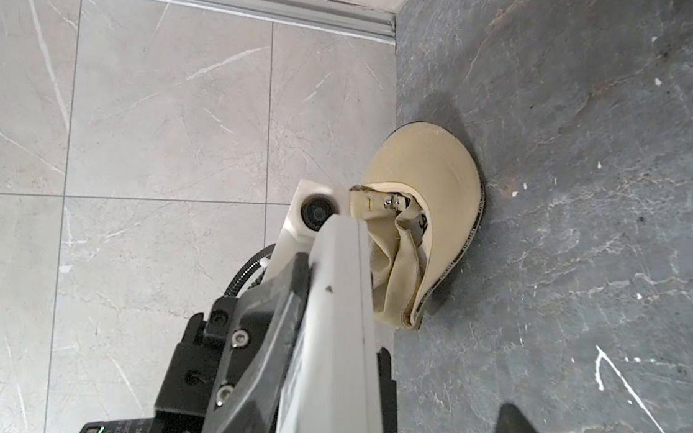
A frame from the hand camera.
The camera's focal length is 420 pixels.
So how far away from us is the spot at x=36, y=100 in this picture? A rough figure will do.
Close to 22 inches.
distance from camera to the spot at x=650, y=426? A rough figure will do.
9 inches from the camera.
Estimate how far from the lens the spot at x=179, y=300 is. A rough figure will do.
24 inches from the camera.
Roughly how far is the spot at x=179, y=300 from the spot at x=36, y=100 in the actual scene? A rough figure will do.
Around 12 inches.
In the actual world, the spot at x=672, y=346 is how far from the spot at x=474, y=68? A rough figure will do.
That's roughly 11 inches.
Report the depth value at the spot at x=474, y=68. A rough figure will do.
I'd say 16 inches.
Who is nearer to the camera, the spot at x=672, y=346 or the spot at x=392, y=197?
the spot at x=672, y=346
